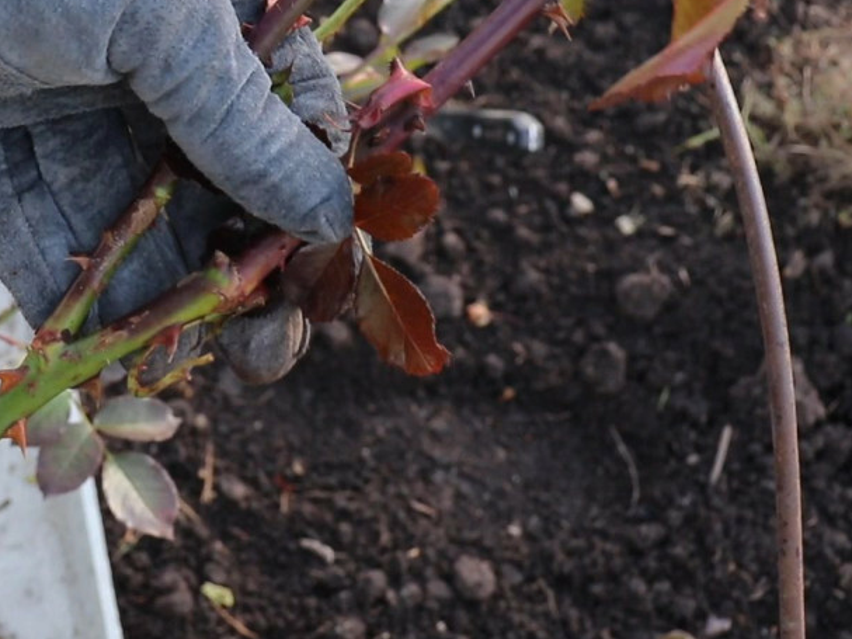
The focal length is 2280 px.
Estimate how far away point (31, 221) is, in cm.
65.6
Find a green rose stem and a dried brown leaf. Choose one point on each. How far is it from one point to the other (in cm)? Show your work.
Green rose stem: pixel (75, 368), depth: about 59.0 cm
Dried brown leaf: pixel (397, 320), depth: about 60.6 cm
Difference across the image: about 8.6 cm
Depth difference = 60.6 - 59.0 = 1.6 cm
Total distance = sqrt(difference across the image^2 + depth difference^2) = sqrt(8.6^2 + 1.6^2) = 8.7 cm
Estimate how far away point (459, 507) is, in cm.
90.0
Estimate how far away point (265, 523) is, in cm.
90.0
